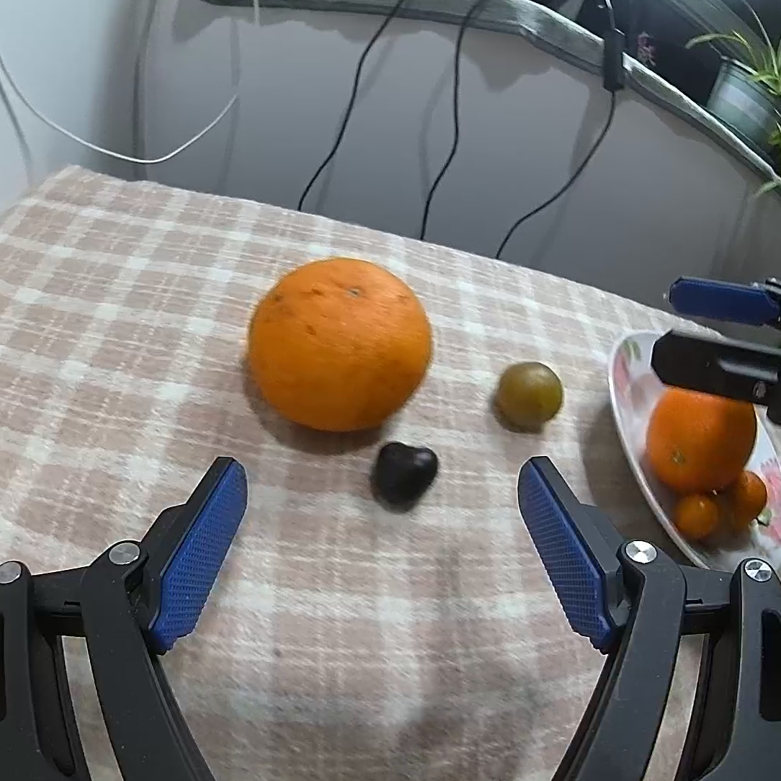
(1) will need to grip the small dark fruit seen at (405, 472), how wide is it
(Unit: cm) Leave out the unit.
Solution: 2.3
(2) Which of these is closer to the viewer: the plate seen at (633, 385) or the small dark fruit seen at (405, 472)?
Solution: small dark fruit
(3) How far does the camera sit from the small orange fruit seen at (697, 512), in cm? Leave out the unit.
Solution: 16.1
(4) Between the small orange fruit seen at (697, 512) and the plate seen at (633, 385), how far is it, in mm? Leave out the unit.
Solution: 92
